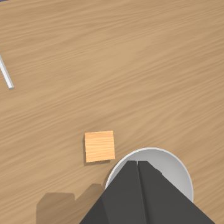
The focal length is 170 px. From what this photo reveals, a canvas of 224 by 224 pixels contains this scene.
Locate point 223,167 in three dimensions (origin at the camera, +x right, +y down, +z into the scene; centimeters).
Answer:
(23.2, 11.5, 33.9)

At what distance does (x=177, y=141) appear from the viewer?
0.330m

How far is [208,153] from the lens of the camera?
33.7 cm

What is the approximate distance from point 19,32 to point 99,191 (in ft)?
0.999

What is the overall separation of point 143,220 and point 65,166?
25.0 centimetres

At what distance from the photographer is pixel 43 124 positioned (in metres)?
0.294

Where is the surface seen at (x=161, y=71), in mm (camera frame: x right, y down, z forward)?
(102, -84, 345)

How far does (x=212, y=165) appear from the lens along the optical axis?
33.6cm

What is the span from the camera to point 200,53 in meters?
0.367

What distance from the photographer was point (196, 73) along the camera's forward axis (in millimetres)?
358

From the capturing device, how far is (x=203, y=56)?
0.368m

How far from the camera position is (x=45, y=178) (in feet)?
0.931

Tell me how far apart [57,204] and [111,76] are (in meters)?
0.235
